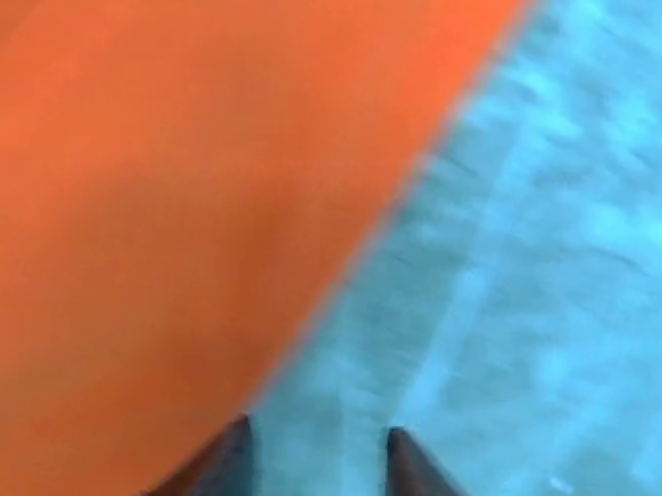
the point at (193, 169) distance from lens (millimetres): 209
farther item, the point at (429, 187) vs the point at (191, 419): point at (429, 187)
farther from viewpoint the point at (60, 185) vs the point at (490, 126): point at (490, 126)
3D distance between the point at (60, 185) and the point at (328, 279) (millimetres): 80
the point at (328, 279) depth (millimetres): 236
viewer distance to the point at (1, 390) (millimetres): 190
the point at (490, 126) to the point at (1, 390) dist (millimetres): 163
